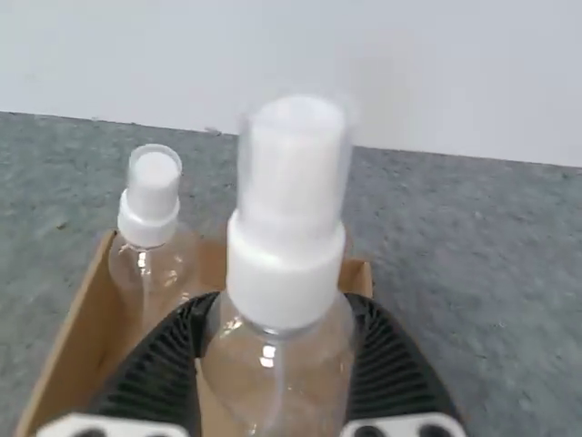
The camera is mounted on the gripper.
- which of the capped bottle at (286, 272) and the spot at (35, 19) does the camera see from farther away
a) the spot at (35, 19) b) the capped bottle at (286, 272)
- a)
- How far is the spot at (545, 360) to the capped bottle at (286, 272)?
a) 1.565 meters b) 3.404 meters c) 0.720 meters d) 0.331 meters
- d)
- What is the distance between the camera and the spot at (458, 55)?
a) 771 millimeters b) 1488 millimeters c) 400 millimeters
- c)
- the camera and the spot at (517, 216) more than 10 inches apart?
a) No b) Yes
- b)
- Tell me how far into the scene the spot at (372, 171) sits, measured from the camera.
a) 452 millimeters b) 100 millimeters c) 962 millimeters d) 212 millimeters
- a)
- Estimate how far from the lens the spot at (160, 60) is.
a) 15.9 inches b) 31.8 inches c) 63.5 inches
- a)
